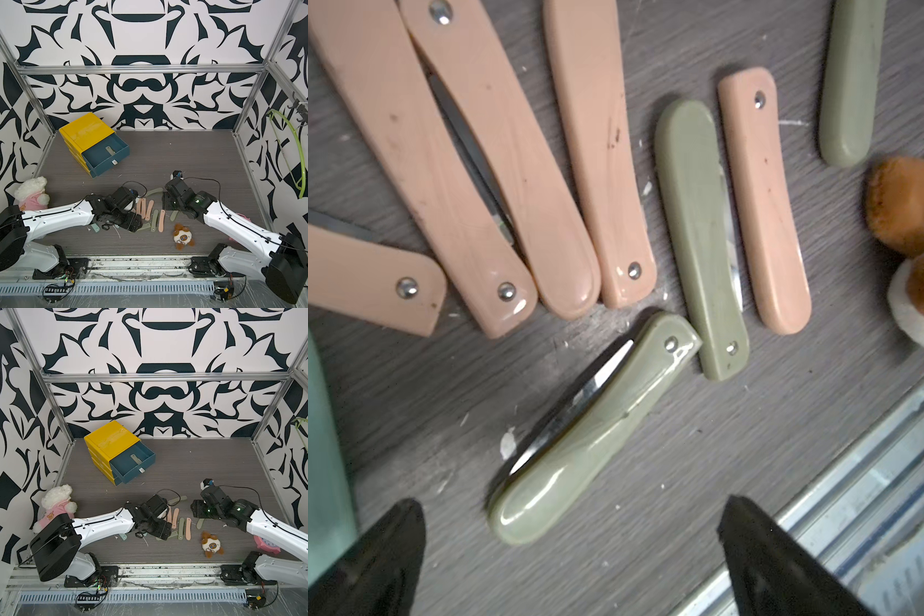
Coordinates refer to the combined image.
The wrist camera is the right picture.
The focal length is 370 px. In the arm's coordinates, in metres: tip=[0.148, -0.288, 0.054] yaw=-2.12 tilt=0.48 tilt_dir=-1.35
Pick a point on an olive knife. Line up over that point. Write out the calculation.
Olive knife: at (594, 429)
Going straight down, the gripper lands at: (526, 448)
Offset right in the picture ≈ 0.024 m
Offset up in the picture ≈ 0.005 m
Picture right, in the arm's axes = (cos(yaw), sin(yaw)) = (cos(-2.12), sin(-2.12)) = (-0.522, -0.853)
Picture up, in the arm's axes = (-sin(yaw), cos(yaw)) = (0.853, -0.522)
Move = offset right × picture right + offset up × picture up = 0.024 × (-0.522, -0.853) + 0.005 × (0.853, -0.522) = (-0.008, -0.023) m
New position = tip + move = (0.148, -0.288) + (-0.008, -0.023) = (0.140, -0.311) m
Distance to move = √((-0.008)² + (-0.023)²) = 0.024 m
Lined up before moving (within 0.02 m)? 0.024 ≥ 0.02, so no
